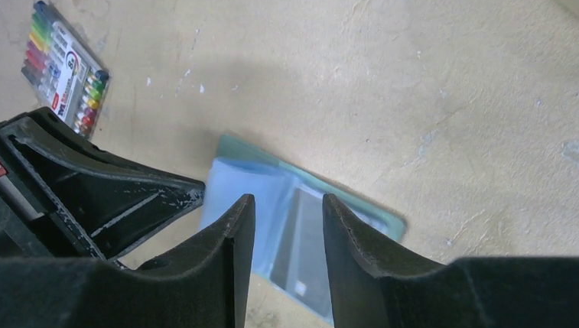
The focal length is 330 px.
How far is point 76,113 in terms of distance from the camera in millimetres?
377

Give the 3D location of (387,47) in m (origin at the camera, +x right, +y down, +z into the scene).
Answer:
(0.060, -0.071, 0.202)

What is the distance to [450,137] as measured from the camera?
191 millimetres

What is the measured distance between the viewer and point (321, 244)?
0.24 metres

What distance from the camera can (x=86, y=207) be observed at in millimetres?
208

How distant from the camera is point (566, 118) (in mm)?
163

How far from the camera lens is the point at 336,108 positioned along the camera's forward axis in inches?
8.88

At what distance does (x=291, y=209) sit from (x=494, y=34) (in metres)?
0.17

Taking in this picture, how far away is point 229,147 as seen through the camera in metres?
0.28

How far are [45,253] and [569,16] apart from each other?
29.9 centimetres

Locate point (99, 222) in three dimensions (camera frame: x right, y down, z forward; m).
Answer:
(-0.122, 0.037, 0.212)

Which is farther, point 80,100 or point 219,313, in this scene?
point 80,100

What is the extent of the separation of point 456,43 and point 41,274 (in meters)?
0.20

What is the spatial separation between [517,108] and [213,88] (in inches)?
8.49

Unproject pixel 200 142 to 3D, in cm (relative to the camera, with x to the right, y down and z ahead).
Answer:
(-8.0, -1.9, 29.8)

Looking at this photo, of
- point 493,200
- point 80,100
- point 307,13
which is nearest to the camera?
point 493,200

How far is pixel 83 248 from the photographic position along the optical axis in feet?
0.67

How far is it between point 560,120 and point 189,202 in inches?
8.90

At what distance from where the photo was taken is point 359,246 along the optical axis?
8.5cm

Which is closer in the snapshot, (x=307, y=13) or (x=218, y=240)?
(x=218, y=240)

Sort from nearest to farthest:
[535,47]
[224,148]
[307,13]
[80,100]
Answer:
1. [535,47]
2. [307,13]
3. [224,148]
4. [80,100]

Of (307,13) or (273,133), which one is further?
(273,133)

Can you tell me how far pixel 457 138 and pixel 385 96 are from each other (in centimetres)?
4.9
